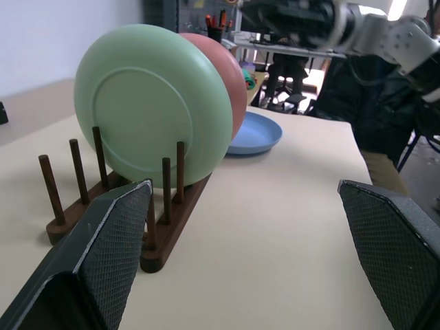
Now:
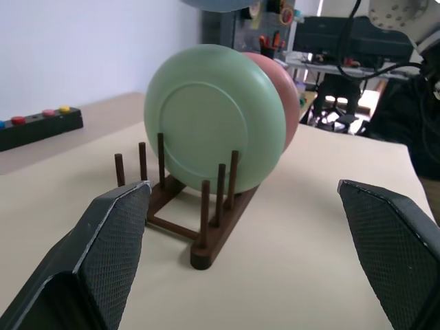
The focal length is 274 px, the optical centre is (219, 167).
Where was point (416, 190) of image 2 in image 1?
[359, 166]
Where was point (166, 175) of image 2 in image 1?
[108, 172]
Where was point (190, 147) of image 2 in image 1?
[132, 140]
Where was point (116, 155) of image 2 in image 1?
[41, 157]
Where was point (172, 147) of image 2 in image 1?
[111, 141]
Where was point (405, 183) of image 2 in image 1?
[350, 160]
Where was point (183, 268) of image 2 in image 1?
hidden
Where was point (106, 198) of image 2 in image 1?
on the gripper
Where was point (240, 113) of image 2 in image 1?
[183, 101]
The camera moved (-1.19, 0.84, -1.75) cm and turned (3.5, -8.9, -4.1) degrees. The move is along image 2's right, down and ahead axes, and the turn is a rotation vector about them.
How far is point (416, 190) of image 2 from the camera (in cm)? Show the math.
In image 1: (359, 166)
Lens distortion: small
Corrected for the turn = (359, 166) rotated by (-3.5, 8.9, 4.1) degrees = (417, 196)
Disparity in y = 196 - 190 = 6 px, too small to triangulate
Estimated depth: about 45.0 cm
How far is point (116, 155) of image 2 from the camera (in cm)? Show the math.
In image 1: (41, 157)
Lens distortion: small
Corrected for the turn = (41, 157) rotated by (-3.5, 8.9, 4.1) degrees = (97, 164)
Disparity in x = 97 - 116 = -19 px
Pixels from centre = 97 - 219 = -122 px
Depth = (focal length * move right - pixels from centre * move ahead) / disparity = (274 * (-1.19) - (-122) * (-1.75)) / (-19) = (-326.06 - 213.5) / (-19) = -539.56 / (-19) = 28.4 cm
